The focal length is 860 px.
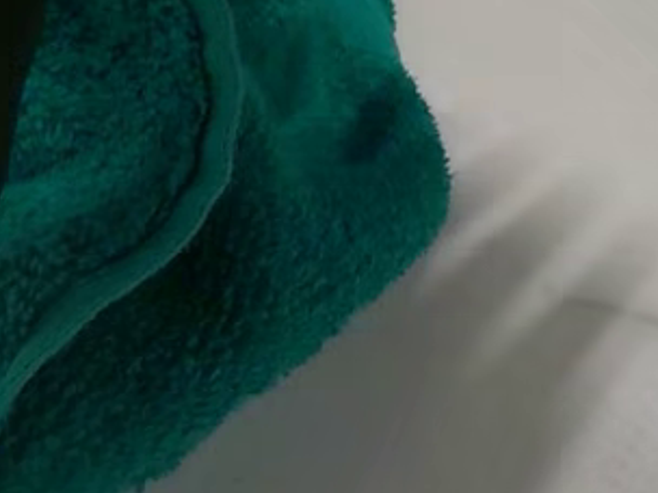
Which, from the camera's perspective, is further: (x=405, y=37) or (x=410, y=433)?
(x=405, y=37)

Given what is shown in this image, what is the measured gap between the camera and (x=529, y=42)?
0.35 m

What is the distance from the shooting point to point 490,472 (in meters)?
0.18

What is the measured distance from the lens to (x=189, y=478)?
0.16 metres

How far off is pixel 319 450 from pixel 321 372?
0.02m

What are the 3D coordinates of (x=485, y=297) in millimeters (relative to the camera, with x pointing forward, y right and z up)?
(222, 41, -13)

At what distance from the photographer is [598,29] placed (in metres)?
0.38

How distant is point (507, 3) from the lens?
367 millimetres

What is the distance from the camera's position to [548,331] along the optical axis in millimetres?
220

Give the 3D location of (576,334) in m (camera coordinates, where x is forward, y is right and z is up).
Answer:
(0.223, 0.066, -0.023)

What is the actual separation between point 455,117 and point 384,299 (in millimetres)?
96

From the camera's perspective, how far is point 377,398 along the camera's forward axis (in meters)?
0.19

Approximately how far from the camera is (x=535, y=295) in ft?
0.75

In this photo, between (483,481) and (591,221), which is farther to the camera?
(591,221)

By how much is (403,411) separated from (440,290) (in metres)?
0.04

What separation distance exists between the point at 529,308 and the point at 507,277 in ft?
0.04

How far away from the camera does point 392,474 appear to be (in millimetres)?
174

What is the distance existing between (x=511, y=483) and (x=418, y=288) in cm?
5.5

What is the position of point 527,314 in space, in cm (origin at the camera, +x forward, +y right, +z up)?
(22.2, 5.2, -1.8)

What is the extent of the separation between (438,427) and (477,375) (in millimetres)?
20
